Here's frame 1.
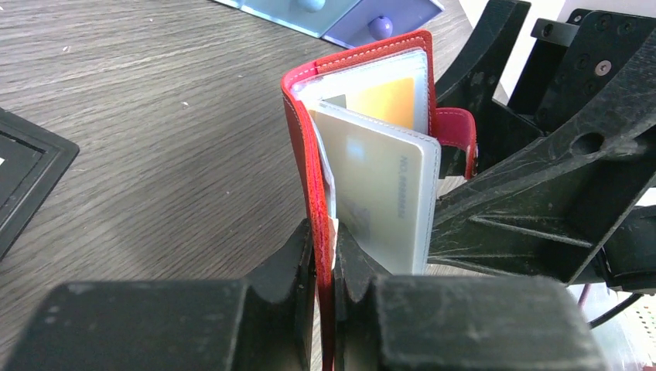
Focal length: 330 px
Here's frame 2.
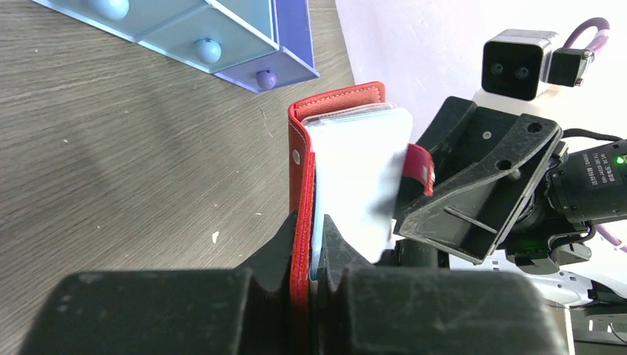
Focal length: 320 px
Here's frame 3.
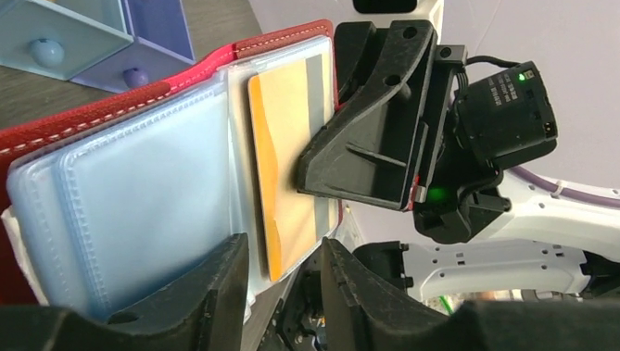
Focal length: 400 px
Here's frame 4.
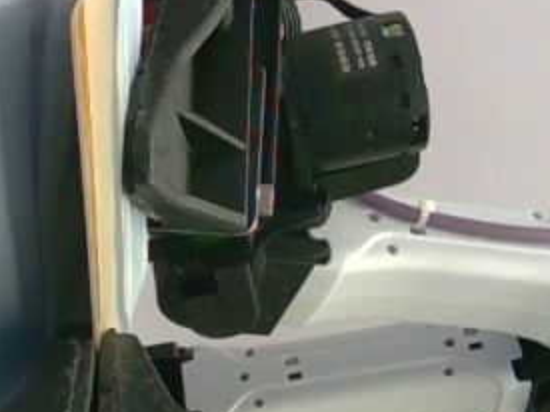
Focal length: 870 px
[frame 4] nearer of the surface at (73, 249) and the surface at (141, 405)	the surface at (141, 405)
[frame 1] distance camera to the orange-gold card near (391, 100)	149 millimetres
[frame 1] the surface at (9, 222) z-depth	104 millimetres
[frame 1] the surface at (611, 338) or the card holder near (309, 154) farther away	the surface at (611, 338)
